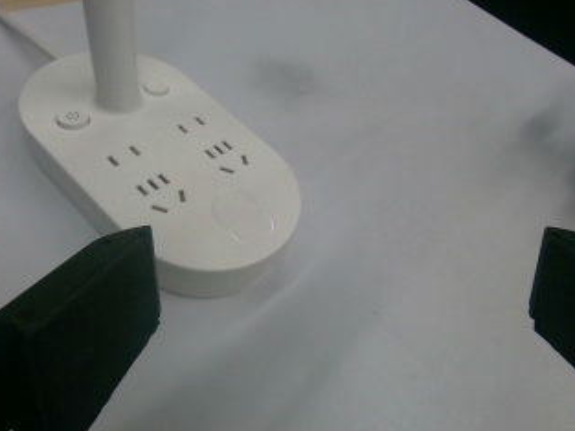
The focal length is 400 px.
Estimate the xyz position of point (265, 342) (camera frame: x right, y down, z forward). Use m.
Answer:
(-0.011, 0.065, 0.205)

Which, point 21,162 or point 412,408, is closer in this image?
point 412,408

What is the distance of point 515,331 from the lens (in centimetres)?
24.3

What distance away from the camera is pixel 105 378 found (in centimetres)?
7.3

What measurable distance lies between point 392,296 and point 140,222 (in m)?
0.147

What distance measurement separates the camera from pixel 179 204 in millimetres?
202

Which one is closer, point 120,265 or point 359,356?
point 120,265

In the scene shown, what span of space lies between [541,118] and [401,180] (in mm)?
218

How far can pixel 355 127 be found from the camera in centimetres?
32.1

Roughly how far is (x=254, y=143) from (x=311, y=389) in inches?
5.48

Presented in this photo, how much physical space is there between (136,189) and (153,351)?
0.078 meters

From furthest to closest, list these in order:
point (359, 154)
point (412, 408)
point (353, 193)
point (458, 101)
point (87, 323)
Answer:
point (458, 101) → point (359, 154) → point (353, 193) → point (412, 408) → point (87, 323)

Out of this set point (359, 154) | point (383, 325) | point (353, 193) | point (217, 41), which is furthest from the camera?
point (217, 41)

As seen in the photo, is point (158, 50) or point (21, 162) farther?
point (158, 50)

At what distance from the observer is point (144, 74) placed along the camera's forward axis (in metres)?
0.250

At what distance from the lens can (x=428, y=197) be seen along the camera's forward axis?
0.295 metres

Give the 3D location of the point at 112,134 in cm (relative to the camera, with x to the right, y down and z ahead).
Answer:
(-9.3, -4.3, 21.7)

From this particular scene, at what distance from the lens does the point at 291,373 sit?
7.84 inches

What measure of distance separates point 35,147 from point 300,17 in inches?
11.31

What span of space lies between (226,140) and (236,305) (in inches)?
3.72

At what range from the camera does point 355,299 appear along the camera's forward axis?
0.231m

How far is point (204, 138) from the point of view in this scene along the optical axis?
0.759ft

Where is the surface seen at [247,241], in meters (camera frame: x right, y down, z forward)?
(-0.020, 0.013, 0.199)
